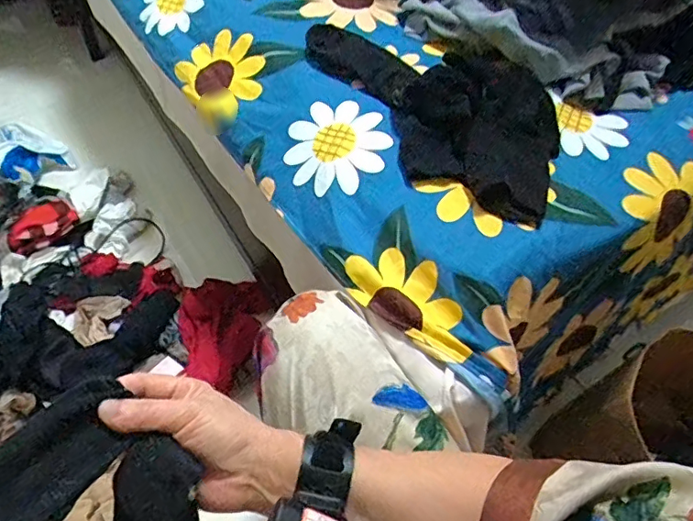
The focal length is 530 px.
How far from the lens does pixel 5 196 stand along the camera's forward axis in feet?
3.72

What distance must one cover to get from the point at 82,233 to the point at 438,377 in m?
0.95

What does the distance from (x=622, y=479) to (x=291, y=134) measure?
19.28 inches

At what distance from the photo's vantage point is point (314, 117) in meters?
0.64

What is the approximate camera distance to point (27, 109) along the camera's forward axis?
147.4cm

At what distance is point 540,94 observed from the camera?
595 mm

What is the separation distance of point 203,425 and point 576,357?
23.89 inches

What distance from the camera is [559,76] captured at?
691mm

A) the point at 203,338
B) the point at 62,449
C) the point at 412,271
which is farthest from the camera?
the point at 203,338

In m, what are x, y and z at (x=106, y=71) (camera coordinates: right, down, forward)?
(-0.736, -0.581, 1.628)

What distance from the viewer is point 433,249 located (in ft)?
1.73

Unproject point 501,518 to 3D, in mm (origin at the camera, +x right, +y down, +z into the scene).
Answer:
(99, 165, 338)

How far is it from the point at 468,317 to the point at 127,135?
1.52 meters

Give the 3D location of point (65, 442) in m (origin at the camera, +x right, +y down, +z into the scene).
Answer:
(-0.175, 0.113, 0.330)

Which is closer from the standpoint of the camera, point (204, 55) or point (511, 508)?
point (511, 508)

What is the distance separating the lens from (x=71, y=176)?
1.28 metres

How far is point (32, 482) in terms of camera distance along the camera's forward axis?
0.32 meters

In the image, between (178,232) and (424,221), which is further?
(178,232)

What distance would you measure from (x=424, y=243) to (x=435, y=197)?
68 mm

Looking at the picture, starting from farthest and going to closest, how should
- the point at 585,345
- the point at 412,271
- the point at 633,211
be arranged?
the point at 585,345 > the point at 633,211 > the point at 412,271

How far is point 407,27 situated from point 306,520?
2.152 ft

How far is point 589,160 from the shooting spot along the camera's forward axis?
2.007ft

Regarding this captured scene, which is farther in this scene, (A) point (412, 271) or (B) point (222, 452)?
(A) point (412, 271)
